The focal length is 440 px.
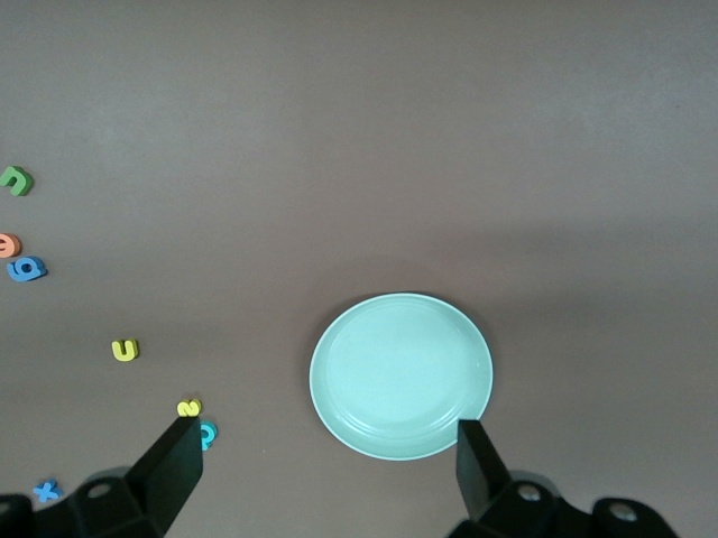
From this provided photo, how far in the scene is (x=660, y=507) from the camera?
1.751ft

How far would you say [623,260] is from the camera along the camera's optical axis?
0.465 meters

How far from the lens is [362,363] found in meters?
0.487

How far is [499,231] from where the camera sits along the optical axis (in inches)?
18.04

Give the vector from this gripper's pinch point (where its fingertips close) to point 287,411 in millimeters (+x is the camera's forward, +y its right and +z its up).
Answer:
(343, -76, -105)

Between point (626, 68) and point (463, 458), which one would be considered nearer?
point (463, 458)

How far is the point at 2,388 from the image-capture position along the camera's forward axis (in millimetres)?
501

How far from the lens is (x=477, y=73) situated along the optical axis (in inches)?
16.68

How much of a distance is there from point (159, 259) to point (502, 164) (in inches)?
14.75

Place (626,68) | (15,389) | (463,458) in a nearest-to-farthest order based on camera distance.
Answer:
1. (463,458)
2. (626,68)
3. (15,389)

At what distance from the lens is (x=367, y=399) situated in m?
0.496

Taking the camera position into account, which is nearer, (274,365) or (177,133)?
(177,133)

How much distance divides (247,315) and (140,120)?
228mm

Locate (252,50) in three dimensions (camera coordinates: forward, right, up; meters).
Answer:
(0.420, -0.106, 0.214)

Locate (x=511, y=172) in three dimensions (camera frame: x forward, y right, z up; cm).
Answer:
(44.4, 15.3, 10.2)

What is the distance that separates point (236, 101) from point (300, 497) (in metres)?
0.463

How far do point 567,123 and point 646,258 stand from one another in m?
0.171

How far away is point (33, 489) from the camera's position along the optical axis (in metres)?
0.532

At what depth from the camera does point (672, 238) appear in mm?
459

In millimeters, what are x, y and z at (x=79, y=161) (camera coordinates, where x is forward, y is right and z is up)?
(444, -292, 112)

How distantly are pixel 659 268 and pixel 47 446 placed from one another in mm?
735

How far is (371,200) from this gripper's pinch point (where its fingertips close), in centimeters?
31.8

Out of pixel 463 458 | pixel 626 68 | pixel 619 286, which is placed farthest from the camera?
pixel 619 286

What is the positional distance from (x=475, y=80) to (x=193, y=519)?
0.609m

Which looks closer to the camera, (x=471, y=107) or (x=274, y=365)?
(x=471, y=107)

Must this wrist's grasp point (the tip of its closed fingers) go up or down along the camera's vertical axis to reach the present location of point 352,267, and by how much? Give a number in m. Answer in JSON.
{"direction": "up", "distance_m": 0.063}

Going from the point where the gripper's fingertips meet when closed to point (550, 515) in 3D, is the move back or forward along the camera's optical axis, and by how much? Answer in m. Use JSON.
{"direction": "back", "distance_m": 0.066}
